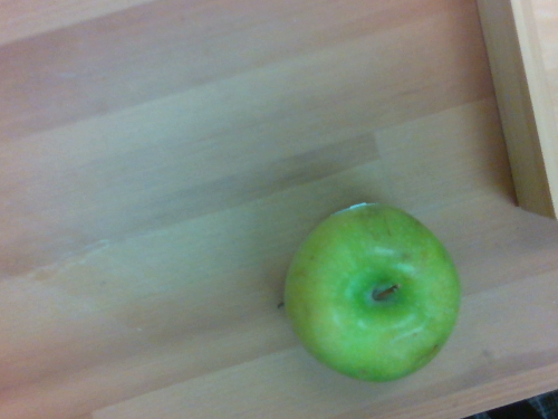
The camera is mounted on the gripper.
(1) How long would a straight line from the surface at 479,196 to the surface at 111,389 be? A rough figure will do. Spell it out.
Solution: twenty centimetres
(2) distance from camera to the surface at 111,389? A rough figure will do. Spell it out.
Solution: thirty-two centimetres
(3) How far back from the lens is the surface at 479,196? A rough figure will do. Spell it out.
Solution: thirty-three centimetres
